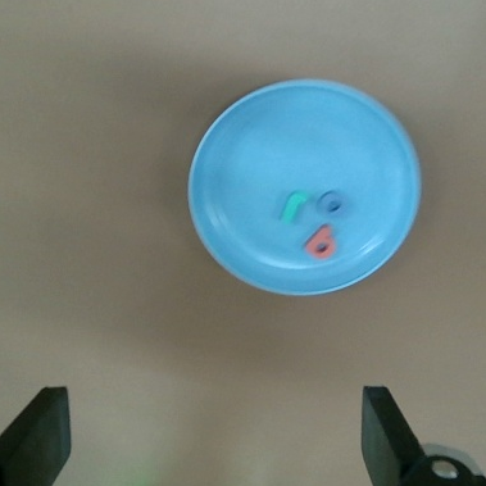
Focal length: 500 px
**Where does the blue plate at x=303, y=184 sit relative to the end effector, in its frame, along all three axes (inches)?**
right by 2.3, then up by 2.4, then forward by 11.4

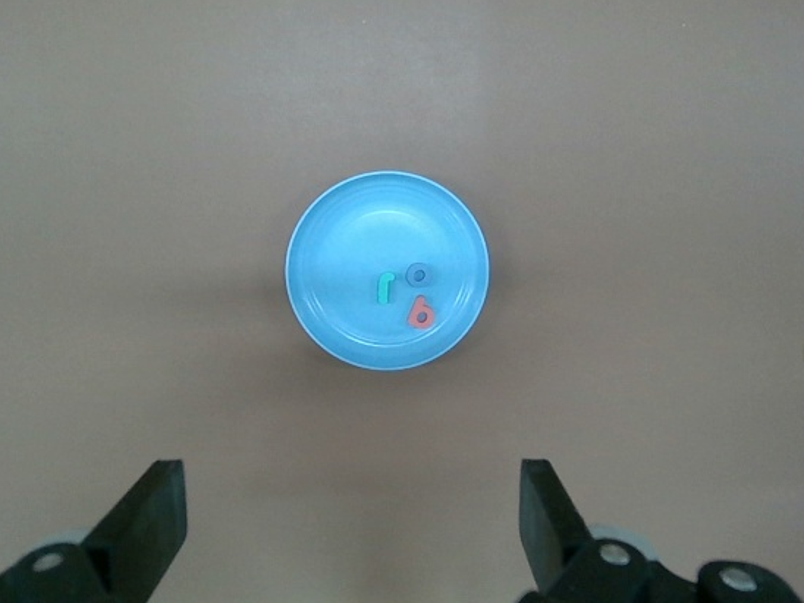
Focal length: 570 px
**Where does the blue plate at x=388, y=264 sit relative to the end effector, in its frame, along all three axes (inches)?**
right by 0.3, then up by 0.7, then forward by 16.1

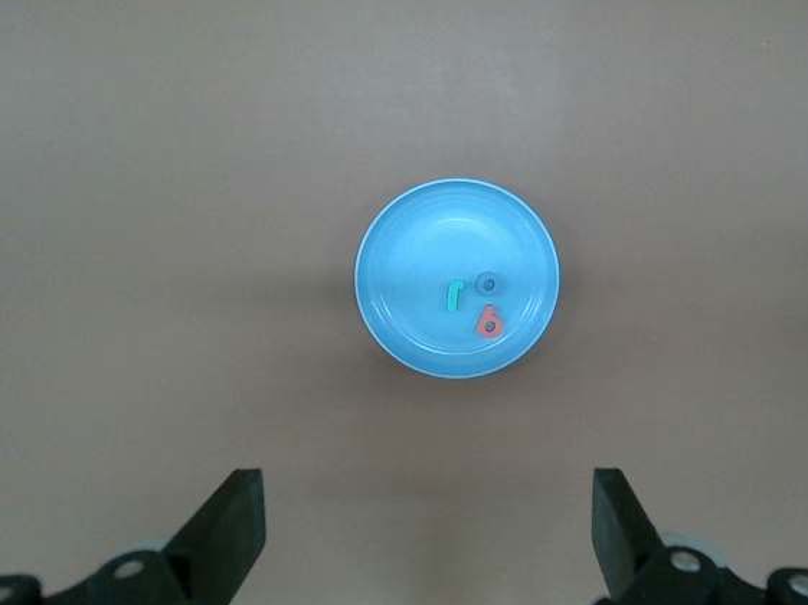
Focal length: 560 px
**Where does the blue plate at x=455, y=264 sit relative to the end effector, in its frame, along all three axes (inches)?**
right by 0.0, then up by 1.3, then forward by 15.7

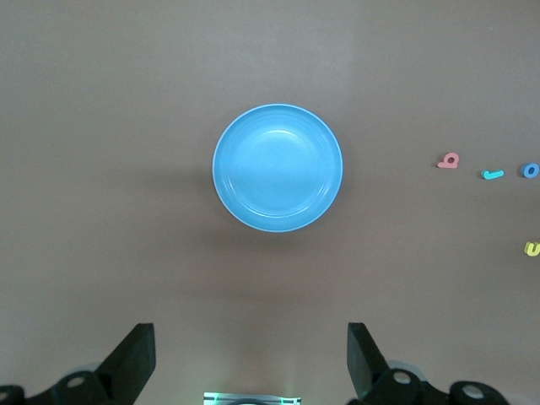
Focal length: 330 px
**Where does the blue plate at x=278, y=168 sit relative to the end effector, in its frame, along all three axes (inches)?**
right by 0.8, then up by 3.6, then forward by 14.2

